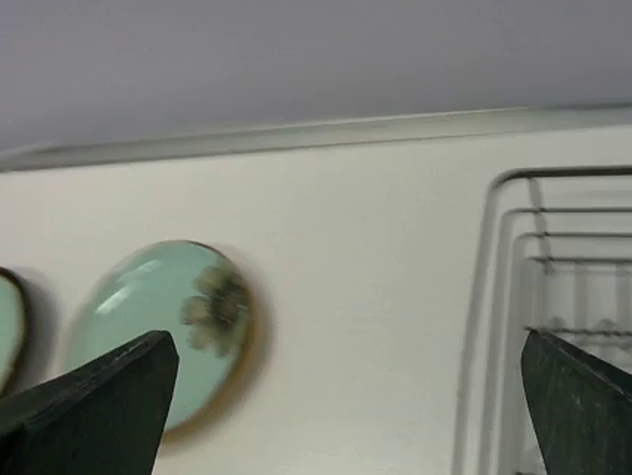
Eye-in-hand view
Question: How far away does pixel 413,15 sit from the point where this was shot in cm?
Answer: Looks like 51.5 cm.

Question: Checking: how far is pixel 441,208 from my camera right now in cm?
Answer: Approximately 55.1 cm.

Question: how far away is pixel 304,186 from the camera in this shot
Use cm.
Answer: 62.9 cm or so.

